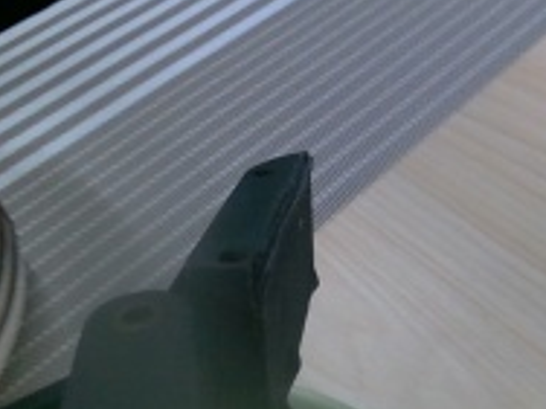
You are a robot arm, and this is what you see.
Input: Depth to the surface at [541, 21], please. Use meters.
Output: Approximately 0.328 m
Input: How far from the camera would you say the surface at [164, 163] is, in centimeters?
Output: Approximately 33.7 cm
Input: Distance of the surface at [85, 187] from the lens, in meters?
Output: Approximately 0.341 m
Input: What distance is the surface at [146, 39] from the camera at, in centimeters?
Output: Approximately 41.9 cm
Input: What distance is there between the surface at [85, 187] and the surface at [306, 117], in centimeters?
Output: Approximately 11.6 cm
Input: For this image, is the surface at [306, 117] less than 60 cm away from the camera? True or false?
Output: True
